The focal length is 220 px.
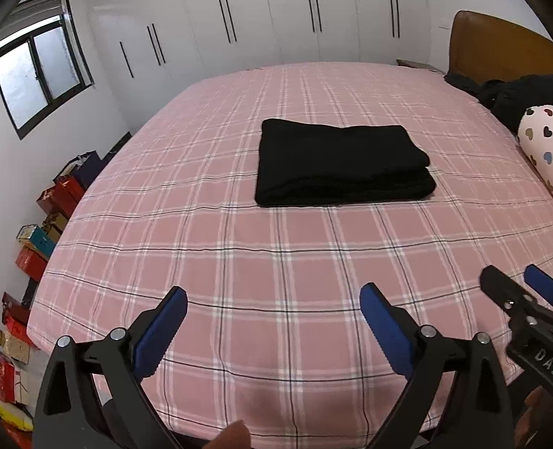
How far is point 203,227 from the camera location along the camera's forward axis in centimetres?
35.6

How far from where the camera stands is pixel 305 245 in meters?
0.31

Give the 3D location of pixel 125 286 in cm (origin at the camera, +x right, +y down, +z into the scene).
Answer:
(-25.0, 10.4, 30.0)

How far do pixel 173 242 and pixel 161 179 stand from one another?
0.692 ft

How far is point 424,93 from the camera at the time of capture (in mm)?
691

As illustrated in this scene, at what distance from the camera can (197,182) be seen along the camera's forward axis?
0.44m

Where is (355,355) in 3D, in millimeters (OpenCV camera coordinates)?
(89, 147, 209)

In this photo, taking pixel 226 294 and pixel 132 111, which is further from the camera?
pixel 132 111

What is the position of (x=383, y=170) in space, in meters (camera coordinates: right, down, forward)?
(0.170, -0.085, 0.320)

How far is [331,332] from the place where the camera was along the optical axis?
0.23 m

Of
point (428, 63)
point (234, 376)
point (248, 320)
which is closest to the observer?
point (234, 376)

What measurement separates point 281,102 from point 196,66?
1699 mm

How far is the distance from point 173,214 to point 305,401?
0.37 m

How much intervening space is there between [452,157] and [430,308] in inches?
15.82

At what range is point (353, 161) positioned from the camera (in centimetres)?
34.1

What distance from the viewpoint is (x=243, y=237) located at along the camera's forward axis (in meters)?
0.33

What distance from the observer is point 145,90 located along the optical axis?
1804mm

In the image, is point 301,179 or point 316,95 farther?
point 316,95

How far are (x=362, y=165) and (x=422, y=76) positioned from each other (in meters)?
1.28

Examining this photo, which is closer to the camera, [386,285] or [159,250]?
[386,285]

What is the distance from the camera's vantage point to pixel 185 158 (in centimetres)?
51.9

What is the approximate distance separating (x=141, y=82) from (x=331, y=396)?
275.3cm

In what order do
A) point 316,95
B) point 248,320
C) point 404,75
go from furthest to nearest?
point 404,75, point 316,95, point 248,320
